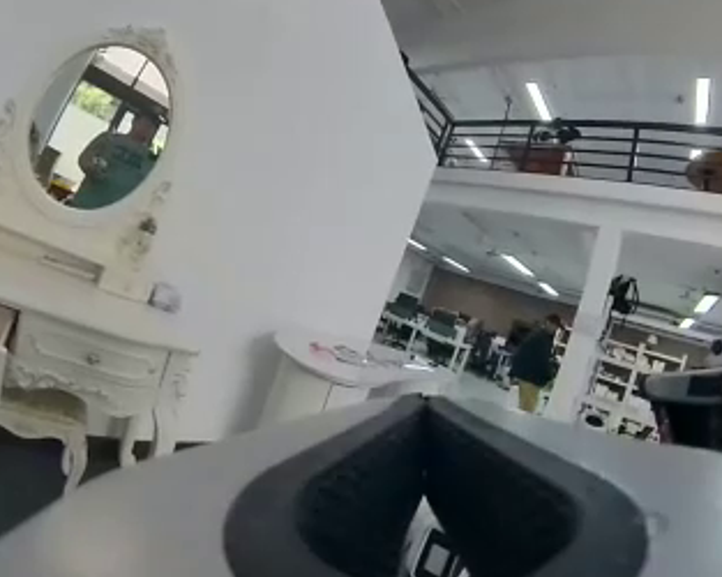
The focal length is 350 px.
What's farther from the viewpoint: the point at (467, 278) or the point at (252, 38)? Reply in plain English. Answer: Of the pair the point at (467, 278) and the point at (252, 38), the one farther out is the point at (467, 278).
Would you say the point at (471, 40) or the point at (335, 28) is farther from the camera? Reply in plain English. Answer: For the point at (471, 40) versus the point at (335, 28), the deeper object is the point at (471, 40).
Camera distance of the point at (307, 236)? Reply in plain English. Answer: The distance between the lens and the point at (307, 236) is 1.70 m.
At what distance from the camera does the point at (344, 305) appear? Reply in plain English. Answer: The camera is separated from the point at (344, 305) by 2.02 m.
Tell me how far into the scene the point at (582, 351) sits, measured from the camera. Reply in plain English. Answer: The point at (582, 351) sits 2.87 m from the camera.
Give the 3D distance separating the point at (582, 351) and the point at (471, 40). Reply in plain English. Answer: Taking depth into account, the point at (582, 351) and the point at (471, 40) are 4.86 m apart.
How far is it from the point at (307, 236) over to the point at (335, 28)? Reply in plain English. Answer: The distance from the point at (307, 236) to the point at (335, 28) is 1.04 m.
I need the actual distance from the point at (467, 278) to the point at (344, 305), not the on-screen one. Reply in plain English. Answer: The actual distance between the point at (467, 278) and the point at (344, 305) is close to 5.07 m.
